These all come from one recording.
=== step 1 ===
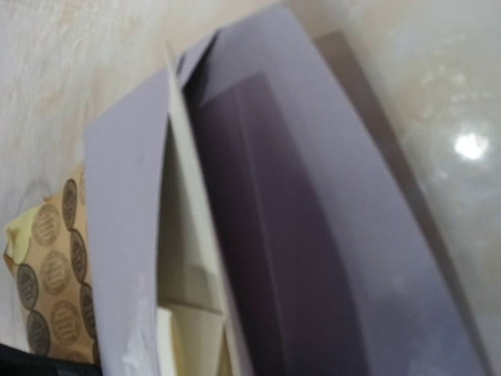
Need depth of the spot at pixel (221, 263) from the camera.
0.106 m
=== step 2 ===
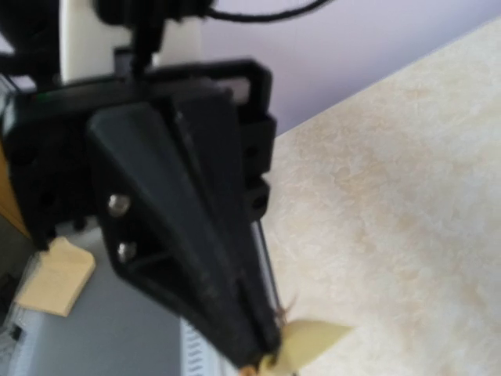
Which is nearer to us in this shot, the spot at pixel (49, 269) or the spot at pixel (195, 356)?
the spot at pixel (195, 356)
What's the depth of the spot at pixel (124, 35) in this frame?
0.124 m
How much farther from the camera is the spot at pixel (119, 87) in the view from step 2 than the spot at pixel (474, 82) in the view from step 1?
0.059 m
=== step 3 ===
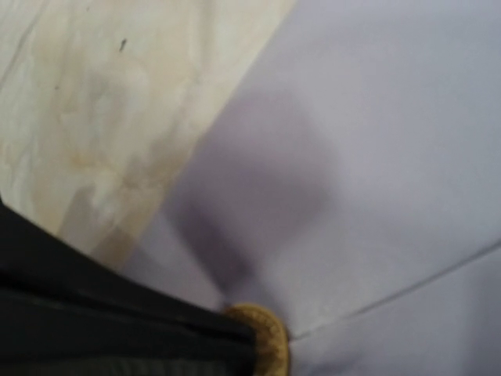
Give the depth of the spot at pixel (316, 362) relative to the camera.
0.086 m
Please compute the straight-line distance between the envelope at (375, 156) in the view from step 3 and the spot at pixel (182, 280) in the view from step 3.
0.064 m
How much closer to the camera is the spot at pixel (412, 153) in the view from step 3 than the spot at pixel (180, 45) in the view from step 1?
0.053 m
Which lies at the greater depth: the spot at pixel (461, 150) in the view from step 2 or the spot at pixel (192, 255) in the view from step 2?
the spot at pixel (461, 150) in the view from step 2
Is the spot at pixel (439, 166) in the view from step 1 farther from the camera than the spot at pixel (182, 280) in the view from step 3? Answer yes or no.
no
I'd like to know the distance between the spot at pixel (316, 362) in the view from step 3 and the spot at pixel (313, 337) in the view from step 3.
0.006 m
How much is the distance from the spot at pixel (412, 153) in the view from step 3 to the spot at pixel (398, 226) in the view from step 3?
0.015 m
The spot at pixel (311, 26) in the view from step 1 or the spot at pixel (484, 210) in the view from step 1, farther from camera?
the spot at pixel (311, 26) in the view from step 1
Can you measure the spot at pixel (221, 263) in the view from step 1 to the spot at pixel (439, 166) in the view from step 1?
0.060 m
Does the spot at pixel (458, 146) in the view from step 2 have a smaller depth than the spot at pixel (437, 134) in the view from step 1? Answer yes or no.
no
